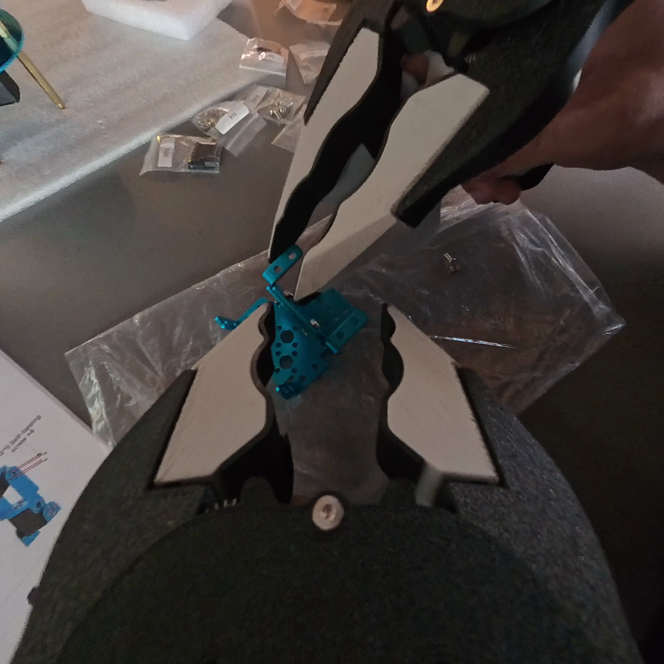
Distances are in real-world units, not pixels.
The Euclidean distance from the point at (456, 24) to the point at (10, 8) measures 18.8in.
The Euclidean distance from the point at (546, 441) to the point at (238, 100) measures 13.0in.
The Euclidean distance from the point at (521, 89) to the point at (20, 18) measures 19.0in.
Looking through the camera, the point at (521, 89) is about 2.9in away.
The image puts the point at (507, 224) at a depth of 8.1in.
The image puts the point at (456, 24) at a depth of 3.4in.
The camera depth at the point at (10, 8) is 11.2in.
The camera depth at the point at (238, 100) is 9.2in.
